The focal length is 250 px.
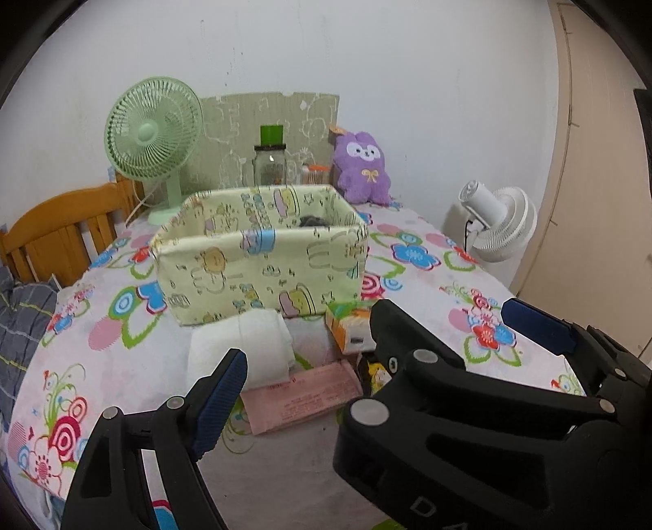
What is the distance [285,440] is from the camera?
5.89 inches

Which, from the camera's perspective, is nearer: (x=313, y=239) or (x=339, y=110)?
(x=313, y=239)

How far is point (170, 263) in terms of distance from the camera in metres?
0.177

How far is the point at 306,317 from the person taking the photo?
255mm

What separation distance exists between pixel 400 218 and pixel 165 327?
478 millimetres

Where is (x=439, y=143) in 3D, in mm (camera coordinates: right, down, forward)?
(362, -460, 664)

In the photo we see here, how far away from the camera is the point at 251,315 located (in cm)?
20.5

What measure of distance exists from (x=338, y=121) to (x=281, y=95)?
172 mm

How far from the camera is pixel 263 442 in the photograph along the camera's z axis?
0.147 metres

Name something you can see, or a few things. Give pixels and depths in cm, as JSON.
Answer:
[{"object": "bench", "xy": [440, 285], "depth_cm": 31.6}, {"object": "pale green cartoon-print fabric box", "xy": [261, 265], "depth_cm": 20.4}]

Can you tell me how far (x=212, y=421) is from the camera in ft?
0.232

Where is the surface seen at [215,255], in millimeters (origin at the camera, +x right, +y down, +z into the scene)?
(-91, -24, 186)

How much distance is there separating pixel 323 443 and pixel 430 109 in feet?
2.788

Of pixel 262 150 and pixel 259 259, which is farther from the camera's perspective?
pixel 262 150

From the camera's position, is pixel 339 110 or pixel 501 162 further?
pixel 501 162

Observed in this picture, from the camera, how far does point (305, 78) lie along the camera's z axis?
482mm

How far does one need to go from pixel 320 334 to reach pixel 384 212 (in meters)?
0.394

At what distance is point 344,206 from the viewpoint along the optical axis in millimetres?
258
